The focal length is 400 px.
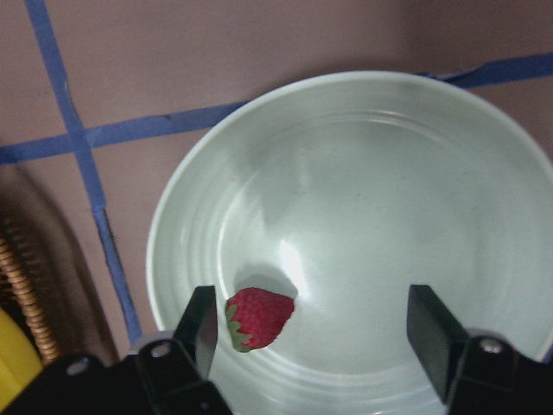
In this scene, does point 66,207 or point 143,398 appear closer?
point 143,398

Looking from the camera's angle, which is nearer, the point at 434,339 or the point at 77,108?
the point at 434,339

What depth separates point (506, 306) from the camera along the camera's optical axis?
0.198 metres

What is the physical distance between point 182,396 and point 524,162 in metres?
0.157

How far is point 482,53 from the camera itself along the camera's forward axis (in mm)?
172

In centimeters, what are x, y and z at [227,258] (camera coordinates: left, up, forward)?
(2.9, -2.8, 21.1)

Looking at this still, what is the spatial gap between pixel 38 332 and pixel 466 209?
220mm

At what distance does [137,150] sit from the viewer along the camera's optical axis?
0.206 m

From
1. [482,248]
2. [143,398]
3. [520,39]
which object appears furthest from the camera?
[482,248]

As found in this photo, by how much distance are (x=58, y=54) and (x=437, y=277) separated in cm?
21.5

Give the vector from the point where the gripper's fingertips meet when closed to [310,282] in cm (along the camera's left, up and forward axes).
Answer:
(-0.3, -0.2, 5.4)

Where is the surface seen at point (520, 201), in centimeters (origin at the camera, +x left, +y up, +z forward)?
(-10.4, 0.2, 17.6)

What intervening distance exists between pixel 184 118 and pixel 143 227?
6.6cm

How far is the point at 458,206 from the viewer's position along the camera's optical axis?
0.618ft

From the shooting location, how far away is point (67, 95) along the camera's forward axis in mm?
199

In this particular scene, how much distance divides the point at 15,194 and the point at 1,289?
0.172ft

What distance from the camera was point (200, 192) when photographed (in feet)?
0.630

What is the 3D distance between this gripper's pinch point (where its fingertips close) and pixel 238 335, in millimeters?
58

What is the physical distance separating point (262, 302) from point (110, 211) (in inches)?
3.80

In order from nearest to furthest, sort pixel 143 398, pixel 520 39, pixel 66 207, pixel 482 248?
pixel 143 398, pixel 520 39, pixel 482 248, pixel 66 207

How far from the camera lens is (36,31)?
0.190 m

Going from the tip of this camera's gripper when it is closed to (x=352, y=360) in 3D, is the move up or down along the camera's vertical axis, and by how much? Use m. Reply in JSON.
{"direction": "down", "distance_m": 0.048}

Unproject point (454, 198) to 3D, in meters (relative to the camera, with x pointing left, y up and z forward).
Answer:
(-0.079, 0.003, 0.187)

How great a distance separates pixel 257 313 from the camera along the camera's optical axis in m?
0.198

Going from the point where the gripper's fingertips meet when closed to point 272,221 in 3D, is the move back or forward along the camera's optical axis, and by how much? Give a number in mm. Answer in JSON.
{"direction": "forward", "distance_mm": 43}

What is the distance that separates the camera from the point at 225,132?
0.176 metres

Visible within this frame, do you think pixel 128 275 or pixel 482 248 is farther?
pixel 128 275
